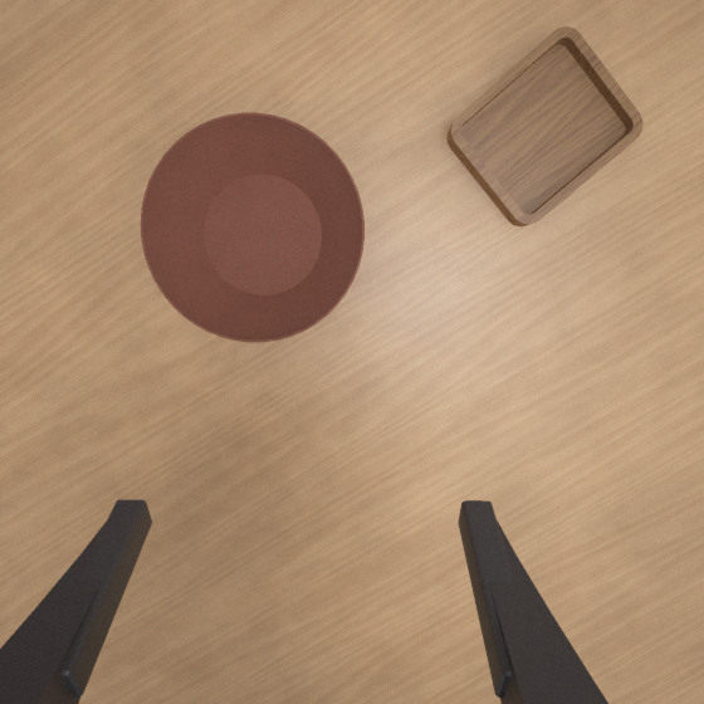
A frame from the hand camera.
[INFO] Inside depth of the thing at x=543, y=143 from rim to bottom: 9 mm
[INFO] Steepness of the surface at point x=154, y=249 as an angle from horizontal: 57°
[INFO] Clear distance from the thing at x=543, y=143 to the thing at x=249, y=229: 64 mm
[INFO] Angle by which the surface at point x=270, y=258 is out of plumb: 90°
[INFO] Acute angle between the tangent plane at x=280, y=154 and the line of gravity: 41°
